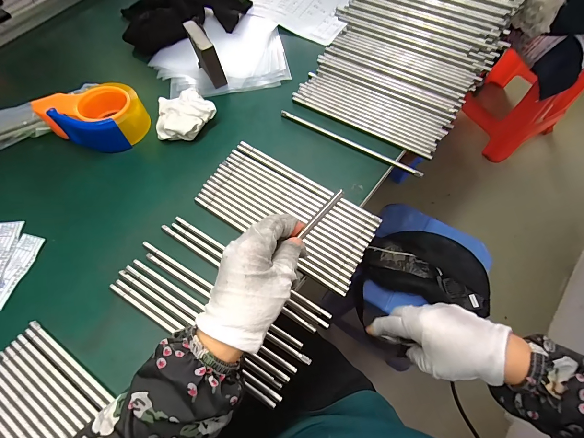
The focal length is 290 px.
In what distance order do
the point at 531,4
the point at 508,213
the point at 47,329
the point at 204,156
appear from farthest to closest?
the point at 508,213, the point at 531,4, the point at 204,156, the point at 47,329

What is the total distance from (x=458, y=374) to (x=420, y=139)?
0.318 m

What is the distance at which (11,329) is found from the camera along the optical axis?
13.42 inches

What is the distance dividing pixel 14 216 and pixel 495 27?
775 mm

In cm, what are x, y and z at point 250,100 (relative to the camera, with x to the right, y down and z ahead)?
(-7.3, -20.5, 49.9)

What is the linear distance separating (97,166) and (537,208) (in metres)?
1.461

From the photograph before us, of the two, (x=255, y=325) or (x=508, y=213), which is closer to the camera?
(x=255, y=325)

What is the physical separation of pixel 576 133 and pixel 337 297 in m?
1.283

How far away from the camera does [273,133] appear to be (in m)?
0.466

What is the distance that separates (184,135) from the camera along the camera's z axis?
0.443m

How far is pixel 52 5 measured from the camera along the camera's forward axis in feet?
2.007

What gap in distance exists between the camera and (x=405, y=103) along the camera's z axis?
0.468 meters

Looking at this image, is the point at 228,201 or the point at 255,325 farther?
the point at 228,201

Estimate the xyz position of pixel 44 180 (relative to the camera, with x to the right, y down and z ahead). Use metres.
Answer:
(-0.378, -0.059, 0.440)

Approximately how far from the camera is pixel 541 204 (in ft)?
3.720

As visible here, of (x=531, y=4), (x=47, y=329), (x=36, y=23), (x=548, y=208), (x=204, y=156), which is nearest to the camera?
(x=47, y=329)

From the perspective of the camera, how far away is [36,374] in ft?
1.062

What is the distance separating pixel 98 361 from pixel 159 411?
0.621 ft

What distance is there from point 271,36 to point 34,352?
619 mm

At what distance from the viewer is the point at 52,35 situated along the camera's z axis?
63.4 cm

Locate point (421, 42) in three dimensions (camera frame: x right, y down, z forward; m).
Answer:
(0.219, -0.299, 0.487)

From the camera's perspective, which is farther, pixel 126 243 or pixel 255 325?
pixel 126 243

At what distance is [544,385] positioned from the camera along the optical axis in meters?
0.242
